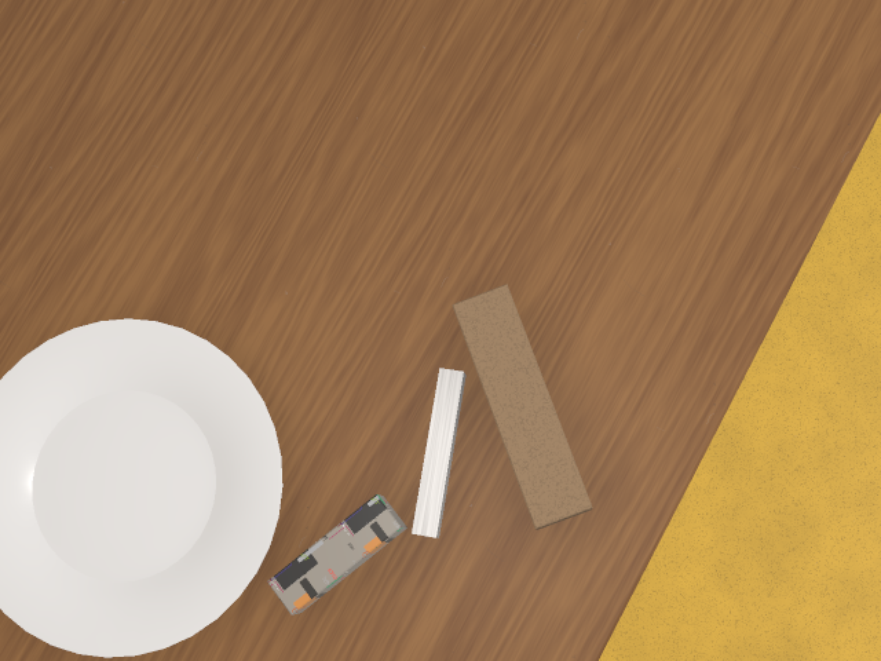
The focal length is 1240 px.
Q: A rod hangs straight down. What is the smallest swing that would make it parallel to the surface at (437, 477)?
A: Around 89 degrees
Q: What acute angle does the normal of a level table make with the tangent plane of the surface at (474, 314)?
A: Around 90 degrees
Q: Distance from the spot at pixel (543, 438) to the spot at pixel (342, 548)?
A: Around 14.6 cm
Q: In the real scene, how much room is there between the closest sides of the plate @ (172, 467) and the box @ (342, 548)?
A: Around 1.2 cm
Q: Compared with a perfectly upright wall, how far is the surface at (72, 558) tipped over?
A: Around 89 degrees
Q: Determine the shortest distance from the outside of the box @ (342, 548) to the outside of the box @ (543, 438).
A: Around 7.9 cm
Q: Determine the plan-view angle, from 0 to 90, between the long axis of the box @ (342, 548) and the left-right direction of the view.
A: Around 38 degrees
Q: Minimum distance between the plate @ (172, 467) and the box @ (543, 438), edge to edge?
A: Around 13.9 cm
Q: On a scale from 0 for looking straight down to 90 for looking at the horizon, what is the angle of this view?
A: Around 12 degrees
